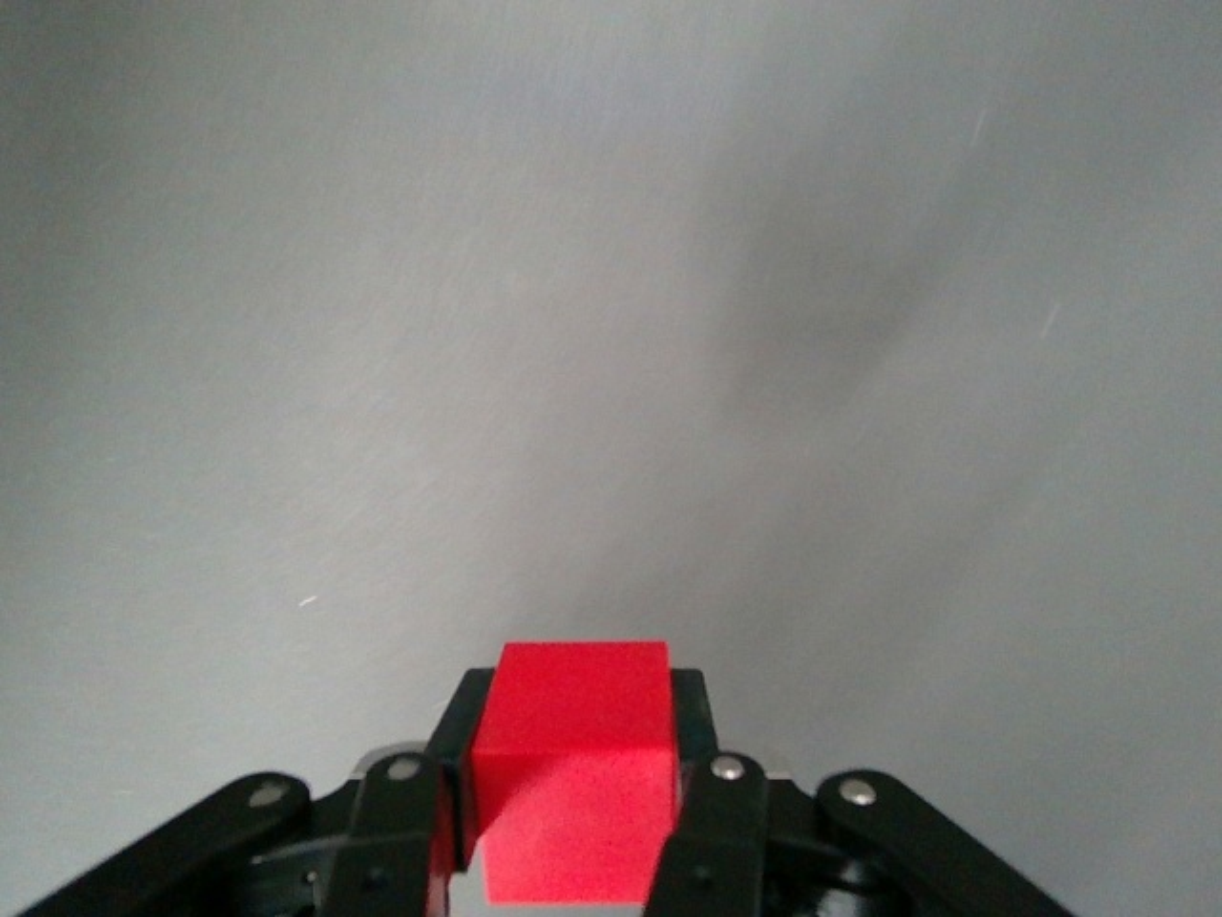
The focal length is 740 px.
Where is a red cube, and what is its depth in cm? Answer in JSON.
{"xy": [573, 774], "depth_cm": 12.0}
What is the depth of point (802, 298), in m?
0.248
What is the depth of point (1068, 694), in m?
0.301
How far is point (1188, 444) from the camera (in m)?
0.262
